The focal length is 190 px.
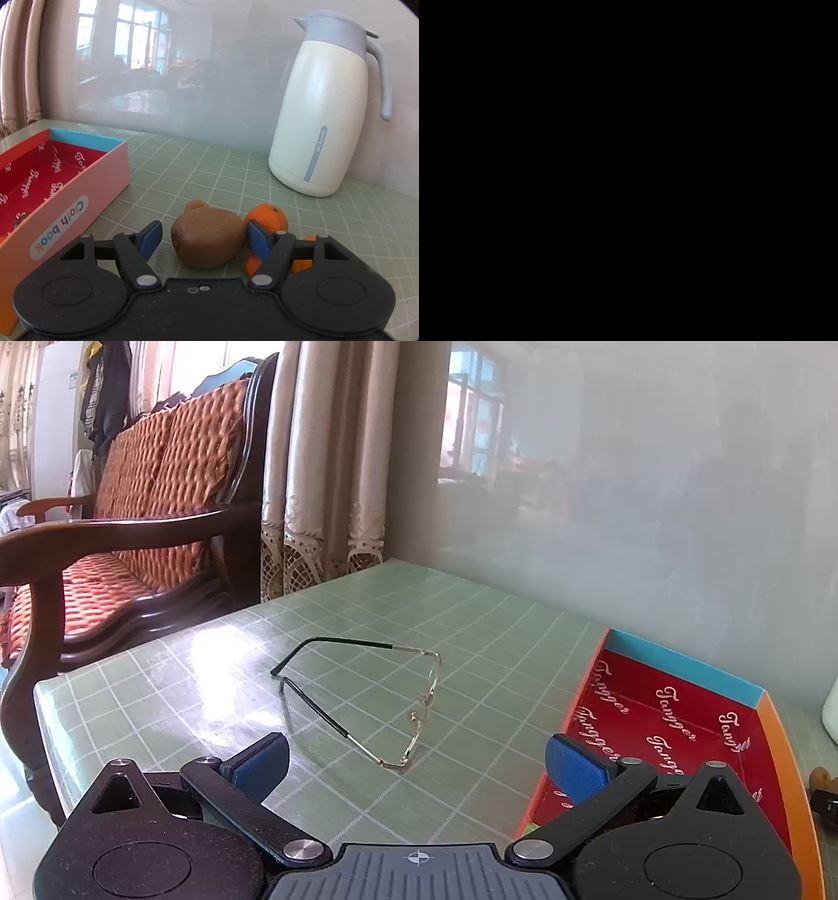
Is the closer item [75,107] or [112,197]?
[112,197]

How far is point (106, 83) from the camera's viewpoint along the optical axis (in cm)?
41.1

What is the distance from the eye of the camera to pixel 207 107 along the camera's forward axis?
1.233ft

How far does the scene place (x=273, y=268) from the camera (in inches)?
2.46

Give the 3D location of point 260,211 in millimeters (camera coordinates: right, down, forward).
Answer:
(49, 29, 168)

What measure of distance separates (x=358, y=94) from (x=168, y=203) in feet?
0.91

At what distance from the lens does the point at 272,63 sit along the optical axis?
298 mm

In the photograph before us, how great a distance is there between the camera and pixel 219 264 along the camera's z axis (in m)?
0.16

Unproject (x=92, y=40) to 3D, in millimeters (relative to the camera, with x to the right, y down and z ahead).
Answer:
(-301, -367, 358)

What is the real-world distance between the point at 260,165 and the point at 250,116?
4.10 inches

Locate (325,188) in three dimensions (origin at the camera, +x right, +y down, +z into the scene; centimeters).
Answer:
(17.0, 1.3, 24.0)

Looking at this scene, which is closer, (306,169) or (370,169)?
(306,169)

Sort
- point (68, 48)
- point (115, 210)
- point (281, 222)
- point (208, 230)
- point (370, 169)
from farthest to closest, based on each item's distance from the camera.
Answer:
point (68, 48)
point (370, 169)
point (115, 210)
point (281, 222)
point (208, 230)

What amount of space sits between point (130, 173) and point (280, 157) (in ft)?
0.70

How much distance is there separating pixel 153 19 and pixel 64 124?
35.5 cm

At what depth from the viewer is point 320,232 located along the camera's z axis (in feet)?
0.64

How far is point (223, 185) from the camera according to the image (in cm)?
26.0

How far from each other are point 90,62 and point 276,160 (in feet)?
1.69

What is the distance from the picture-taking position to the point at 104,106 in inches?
17.46

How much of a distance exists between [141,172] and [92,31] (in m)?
0.44

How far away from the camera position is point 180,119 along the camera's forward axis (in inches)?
15.93

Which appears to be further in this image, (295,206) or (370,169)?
(370,169)

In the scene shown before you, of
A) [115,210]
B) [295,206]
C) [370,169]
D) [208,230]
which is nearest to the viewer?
[208,230]
